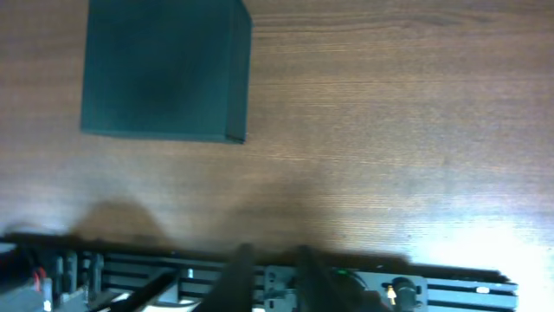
Query: How far into the scene is the point at (148, 118), counting from the camera, in centimeters?
Result: approximately 34.8 centimeters
Query: What's the length of the vector from the point at (227, 209) to the point at (482, 45), in centimeters?
Result: approximately 40.5 centimeters
Query: Tell me the distance from the camera to the point at (419, 255). Give it in centimeters.
Result: approximately 36.4 centimeters
Query: What's the straight distance from the point at (148, 118) over to the point at (419, 255), in centimeters?
Result: approximately 38.8 centimeters
Query: Now determine: the point at (224, 185) or the point at (157, 48), which is farther from the camera?
Result: the point at (224, 185)
Query: Give me the range from the camera to the point at (482, 45). Give it in centimeters.
Result: approximately 35.4 centimeters
